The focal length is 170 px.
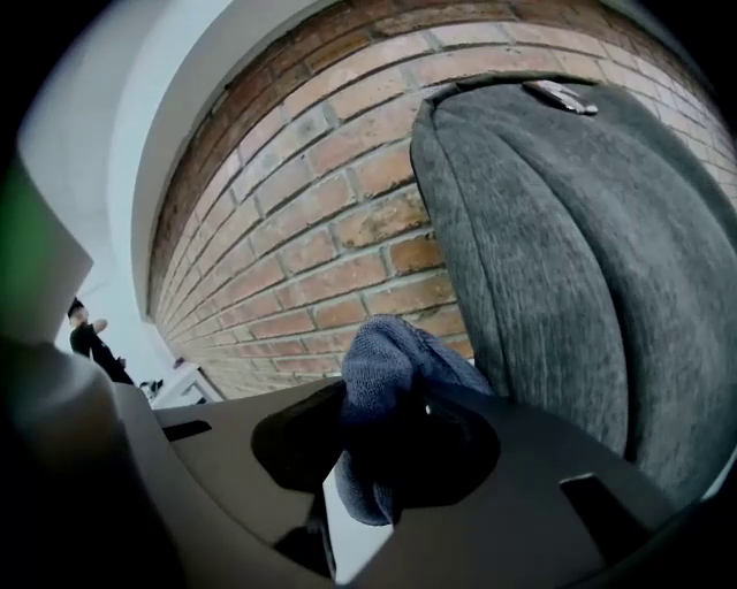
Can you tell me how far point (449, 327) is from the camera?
0.260 meters

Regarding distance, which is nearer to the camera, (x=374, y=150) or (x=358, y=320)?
(x=374, y=150)

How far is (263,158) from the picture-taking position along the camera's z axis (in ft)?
0.732

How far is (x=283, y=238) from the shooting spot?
0.275 m

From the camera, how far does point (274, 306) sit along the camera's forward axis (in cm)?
34.8

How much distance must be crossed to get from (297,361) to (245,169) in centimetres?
44.1

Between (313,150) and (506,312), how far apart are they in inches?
11.63

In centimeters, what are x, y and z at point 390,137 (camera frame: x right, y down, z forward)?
(1.9, -19.7, 17.8)

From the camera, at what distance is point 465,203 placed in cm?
7.0

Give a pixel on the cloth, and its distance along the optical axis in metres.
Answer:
(386, 379), 0.078 metres

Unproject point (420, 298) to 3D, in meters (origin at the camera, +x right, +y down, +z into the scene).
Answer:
(0.067, 0.008, 0.254)

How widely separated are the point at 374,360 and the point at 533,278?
75 millimetres

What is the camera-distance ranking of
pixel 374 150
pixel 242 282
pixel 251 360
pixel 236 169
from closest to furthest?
pixel 374 150 → pixel 236 169 → pixel 242 282 → pixel 251 360

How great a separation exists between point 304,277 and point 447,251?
267 mm

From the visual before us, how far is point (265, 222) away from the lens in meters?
0.272

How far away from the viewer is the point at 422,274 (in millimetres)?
239

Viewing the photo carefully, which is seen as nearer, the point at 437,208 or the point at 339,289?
the point at 437,208

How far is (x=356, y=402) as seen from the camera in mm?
75
